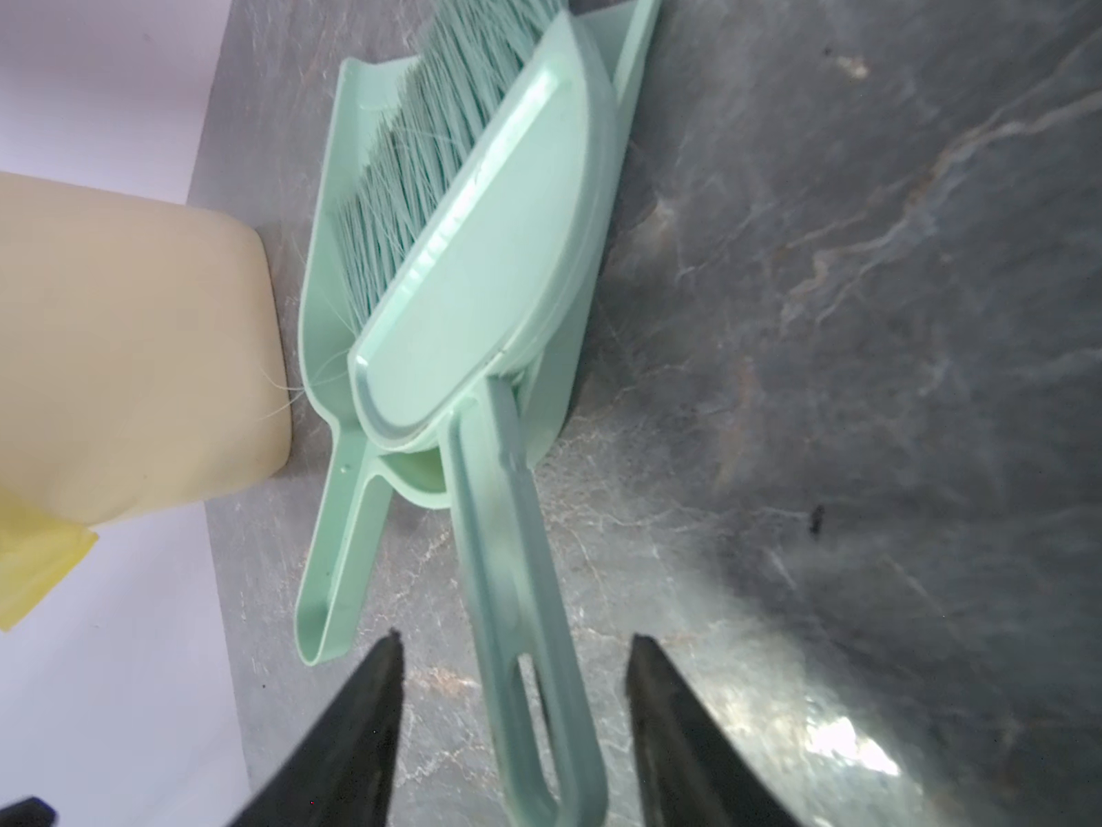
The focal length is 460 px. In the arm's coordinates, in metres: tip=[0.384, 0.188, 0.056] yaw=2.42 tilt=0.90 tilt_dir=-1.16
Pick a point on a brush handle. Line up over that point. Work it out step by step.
Brush handle: at (518, 608)
Spot straight below the gripper: (509, 663)
Error right in the picture ≈ 0.004 m
Error up in the picture ≈ 0.013 m
Picture right, in the arm's axes = (cos(yaw), sin(yaw)) = (cos(2.42), sin(2.42)) = (-0.751, 0.661)
Picture up, in the arm's axes = (-sin(yaw), cos(yaw)) = (-0.661, -0.751)
Move = error right × picture right + error up × picture up = 0.004 × (-0.751, 0.661) + 0.013 × (-0.661, -0.751) = (-0.012, -0.007) m
Goal = tip + move = (0.384, 0.188) + (-0.012, -0.007) = (0.372, 0.181) m
Distance to move = √((-0.012)² + (-0.007)²) = 0.014 m
Lined up before the move (within 0.02 m)? 0.014 < 0.02, so yes
